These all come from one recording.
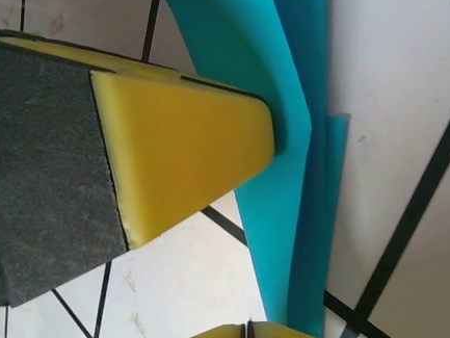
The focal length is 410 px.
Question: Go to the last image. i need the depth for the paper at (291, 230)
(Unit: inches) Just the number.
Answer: 4.0

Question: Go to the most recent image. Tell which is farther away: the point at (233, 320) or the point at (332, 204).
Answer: point at (233, 320)

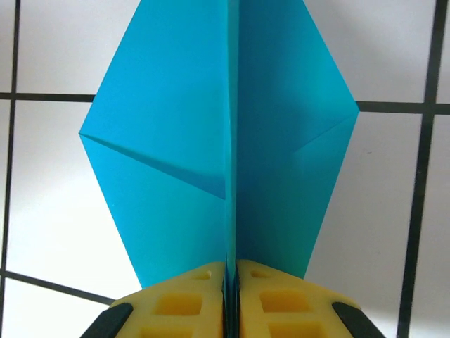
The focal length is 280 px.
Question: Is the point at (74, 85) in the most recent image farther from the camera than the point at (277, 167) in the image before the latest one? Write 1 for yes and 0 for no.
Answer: 1

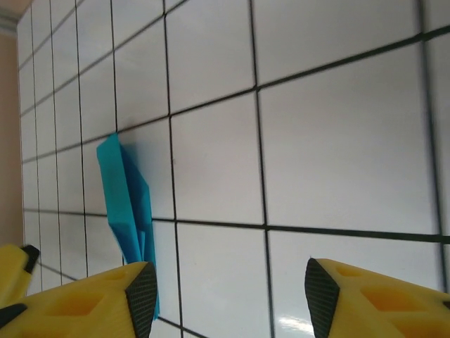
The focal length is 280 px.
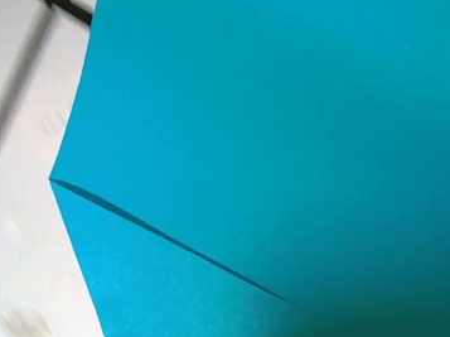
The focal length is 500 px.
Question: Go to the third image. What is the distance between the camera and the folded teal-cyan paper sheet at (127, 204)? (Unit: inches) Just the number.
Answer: 11.2

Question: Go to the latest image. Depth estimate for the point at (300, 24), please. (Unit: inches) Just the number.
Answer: 3.7

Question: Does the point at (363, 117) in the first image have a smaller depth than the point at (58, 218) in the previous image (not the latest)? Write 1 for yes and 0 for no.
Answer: 1

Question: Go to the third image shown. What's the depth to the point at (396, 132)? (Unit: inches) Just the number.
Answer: 5.7

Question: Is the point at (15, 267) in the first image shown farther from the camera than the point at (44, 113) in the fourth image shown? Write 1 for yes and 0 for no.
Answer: 0

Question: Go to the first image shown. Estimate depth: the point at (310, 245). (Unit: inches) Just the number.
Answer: 3.9

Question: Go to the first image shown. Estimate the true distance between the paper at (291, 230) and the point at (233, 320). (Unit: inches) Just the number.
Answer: 1.7

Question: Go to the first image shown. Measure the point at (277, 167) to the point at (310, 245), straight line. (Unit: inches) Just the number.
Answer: 0.8

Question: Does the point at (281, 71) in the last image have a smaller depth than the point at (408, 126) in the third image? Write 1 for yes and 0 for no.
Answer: 1

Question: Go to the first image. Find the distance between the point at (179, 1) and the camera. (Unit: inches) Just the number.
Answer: 4.6

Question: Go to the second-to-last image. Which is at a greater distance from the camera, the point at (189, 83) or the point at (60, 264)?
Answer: point at (60, 264)

